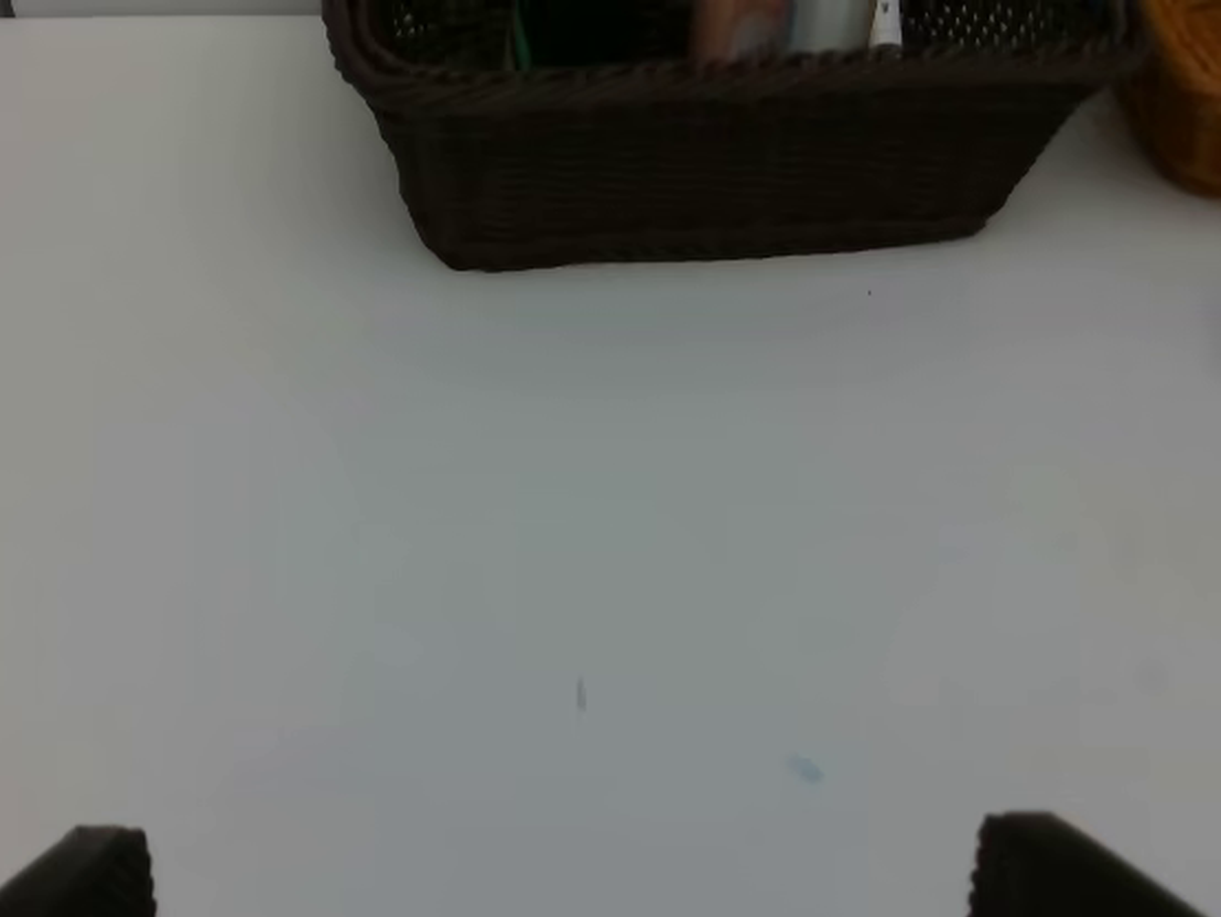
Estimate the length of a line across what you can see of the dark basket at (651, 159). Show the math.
Actual size ≈ 24.5 cm
Edges: (384, 135), (1050, 135)
Apparent size = 1050 − 384 = 666 px
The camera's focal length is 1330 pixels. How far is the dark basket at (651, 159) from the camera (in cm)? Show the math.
Distance from the camera = focal length × actual size ÷ apparent size = 1330 × 24.5 ÷ 666 = 48.9 cm
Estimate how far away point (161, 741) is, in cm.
40.8
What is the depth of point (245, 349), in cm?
50.0
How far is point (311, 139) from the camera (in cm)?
56.9
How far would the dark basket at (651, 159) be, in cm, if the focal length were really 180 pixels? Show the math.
Distance from the camera = focal length × actual size ÷ apparent size = 180 × 24.5 ÷ 666 = 6.6 cm
